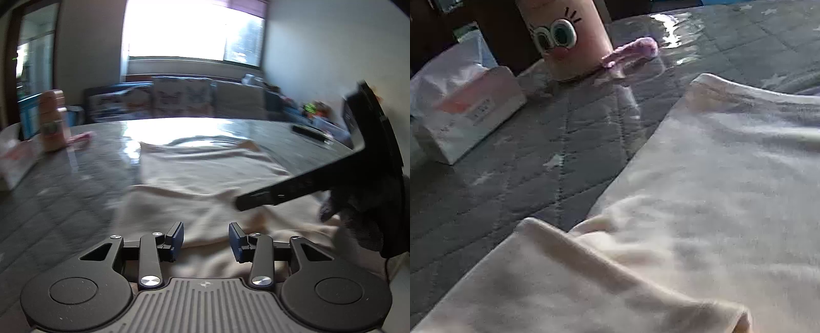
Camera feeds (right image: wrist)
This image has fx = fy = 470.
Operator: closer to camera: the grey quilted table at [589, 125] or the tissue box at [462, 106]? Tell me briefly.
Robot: The grey quilted table is closest.
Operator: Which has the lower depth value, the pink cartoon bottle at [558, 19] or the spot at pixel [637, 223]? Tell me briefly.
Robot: the spot at pixel [637, 223]
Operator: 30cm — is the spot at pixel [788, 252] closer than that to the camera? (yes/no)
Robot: Yes
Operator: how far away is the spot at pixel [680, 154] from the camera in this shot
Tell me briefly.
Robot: It's roughly 31.3cm from the lens.
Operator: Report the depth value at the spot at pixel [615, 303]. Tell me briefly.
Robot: Around 20.7cm.
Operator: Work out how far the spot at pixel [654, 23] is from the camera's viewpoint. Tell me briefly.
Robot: Depth: 65.2cm.
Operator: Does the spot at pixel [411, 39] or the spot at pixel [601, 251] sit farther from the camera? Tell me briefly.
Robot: The spot at pixel [411, 39] is further.
